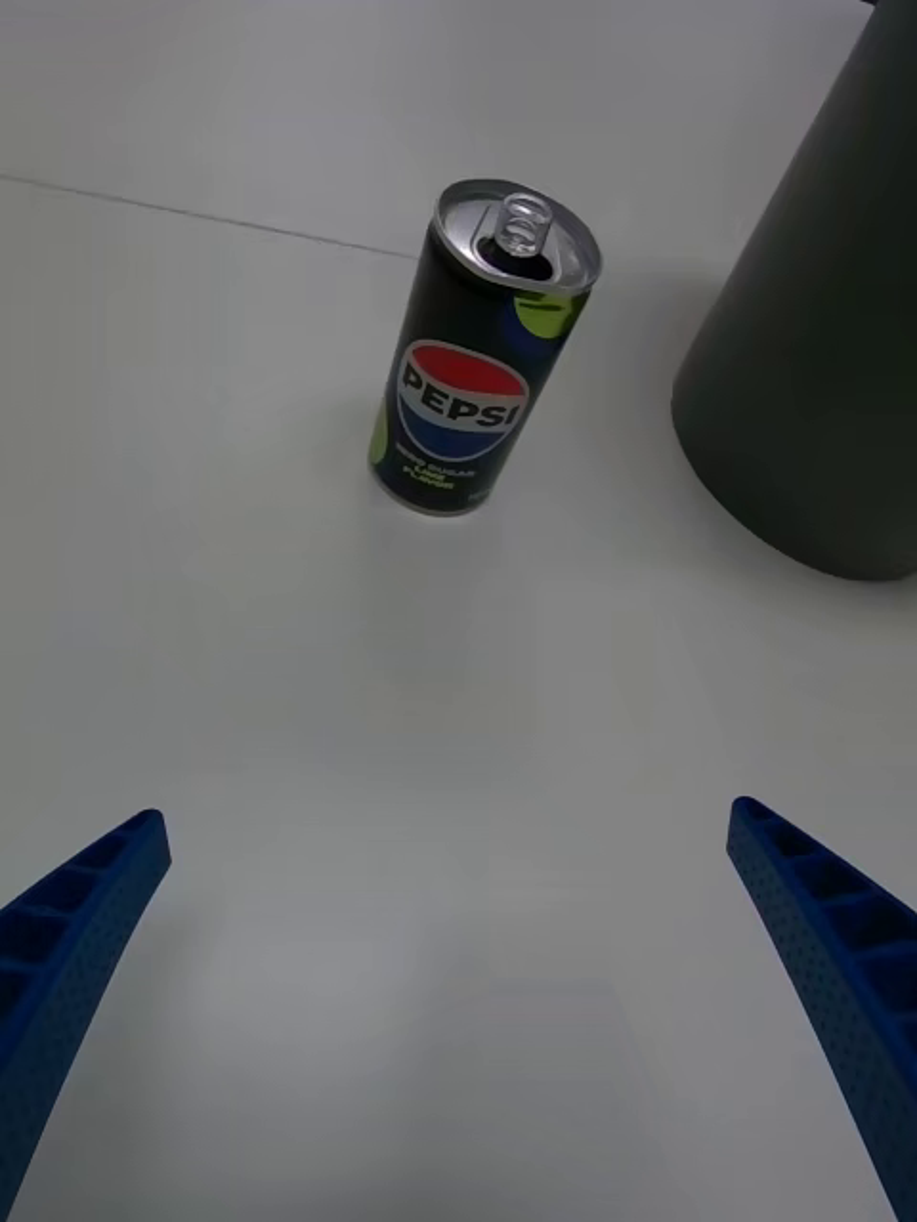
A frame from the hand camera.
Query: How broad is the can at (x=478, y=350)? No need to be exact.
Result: 5 cm.
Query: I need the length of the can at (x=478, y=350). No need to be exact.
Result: 12 cm.
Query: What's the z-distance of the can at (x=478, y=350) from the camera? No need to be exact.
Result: 23 cm.
